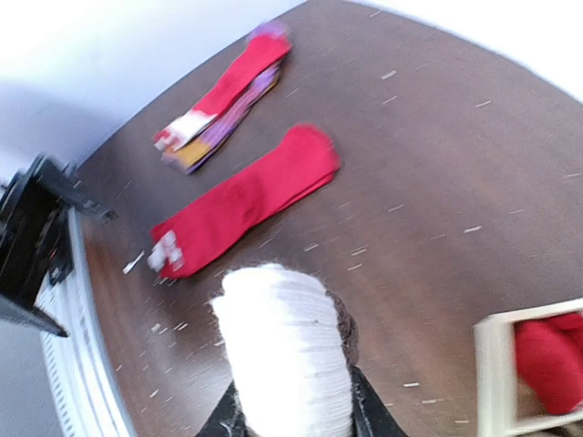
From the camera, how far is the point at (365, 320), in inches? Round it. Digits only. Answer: 10
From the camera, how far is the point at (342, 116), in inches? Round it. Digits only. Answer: 15
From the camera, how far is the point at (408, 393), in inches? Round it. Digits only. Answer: 8
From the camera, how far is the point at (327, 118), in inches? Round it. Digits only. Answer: 15
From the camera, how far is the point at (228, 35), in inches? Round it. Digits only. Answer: 24
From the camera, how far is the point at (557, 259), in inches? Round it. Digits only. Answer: 9
